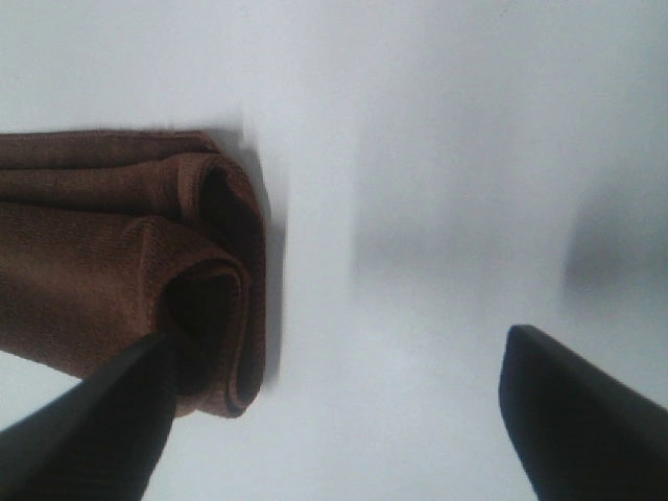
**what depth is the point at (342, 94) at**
I'd estimate 17.2 centimetres.

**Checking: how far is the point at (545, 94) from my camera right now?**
The camera is 14.6 centimetres from the point at (545, 94).

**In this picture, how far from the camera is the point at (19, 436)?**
It's roughly 7.7 centimetres from the lens.

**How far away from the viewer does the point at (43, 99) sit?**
Its depth is about 22.9 centimetres.

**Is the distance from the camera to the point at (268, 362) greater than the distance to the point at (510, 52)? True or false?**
True.

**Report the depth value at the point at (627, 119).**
It's 13.9 centimetres away.

